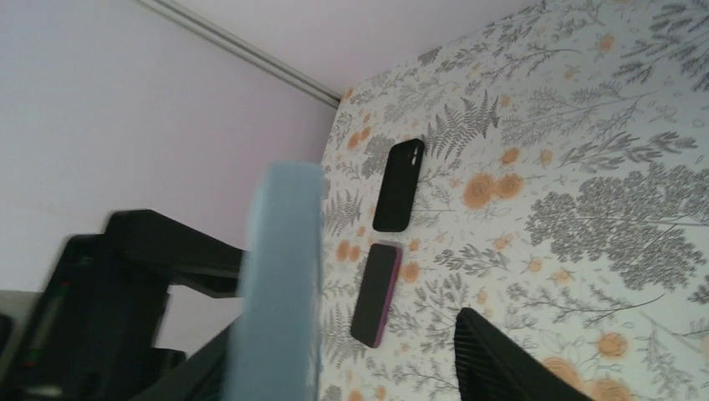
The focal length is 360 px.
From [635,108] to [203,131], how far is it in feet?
2.398

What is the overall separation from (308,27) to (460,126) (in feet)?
1.192

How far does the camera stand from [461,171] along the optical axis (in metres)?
0.481

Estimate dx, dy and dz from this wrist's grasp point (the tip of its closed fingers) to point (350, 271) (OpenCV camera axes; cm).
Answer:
(-1.1, 8.1, 52.0)

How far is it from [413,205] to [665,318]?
12.58 inches

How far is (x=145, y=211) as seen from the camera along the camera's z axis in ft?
0.484

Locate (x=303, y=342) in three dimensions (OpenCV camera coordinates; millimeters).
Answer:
(-10, 27, 69)

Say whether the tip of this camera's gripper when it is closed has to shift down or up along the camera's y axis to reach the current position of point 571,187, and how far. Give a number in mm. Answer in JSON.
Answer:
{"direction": "up", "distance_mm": 50}

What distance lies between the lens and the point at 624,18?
1.196 ft

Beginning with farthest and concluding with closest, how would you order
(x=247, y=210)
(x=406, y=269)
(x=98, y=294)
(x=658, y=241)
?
(x=247, y=210) > (x=406, y=269) > (x=658, y=241) > (x=98, y=294)

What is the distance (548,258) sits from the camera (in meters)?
0.350

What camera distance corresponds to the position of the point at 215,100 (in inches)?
30.45

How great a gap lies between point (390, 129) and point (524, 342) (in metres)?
0.423

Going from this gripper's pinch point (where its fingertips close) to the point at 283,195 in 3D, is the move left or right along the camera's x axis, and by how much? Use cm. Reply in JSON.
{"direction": "left", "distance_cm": 1.8}

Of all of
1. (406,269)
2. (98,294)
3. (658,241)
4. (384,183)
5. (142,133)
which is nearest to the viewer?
(98,294)

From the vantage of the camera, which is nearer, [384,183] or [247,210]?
[384,183]

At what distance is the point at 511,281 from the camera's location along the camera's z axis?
374 millimetres

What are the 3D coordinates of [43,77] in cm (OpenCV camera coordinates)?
(-54.7, -22.1, 62.1)

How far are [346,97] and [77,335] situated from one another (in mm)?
794

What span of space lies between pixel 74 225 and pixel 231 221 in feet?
0.919

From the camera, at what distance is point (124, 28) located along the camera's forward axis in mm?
681

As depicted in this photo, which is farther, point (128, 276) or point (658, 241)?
point (658, 241)

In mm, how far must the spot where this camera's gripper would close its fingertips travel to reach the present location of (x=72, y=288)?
114

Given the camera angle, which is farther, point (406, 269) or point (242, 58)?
point (242, 58)

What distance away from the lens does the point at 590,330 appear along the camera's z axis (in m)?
0.303

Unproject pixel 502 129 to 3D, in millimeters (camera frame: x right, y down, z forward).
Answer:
(183, -92, 447)

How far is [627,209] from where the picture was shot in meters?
0.309
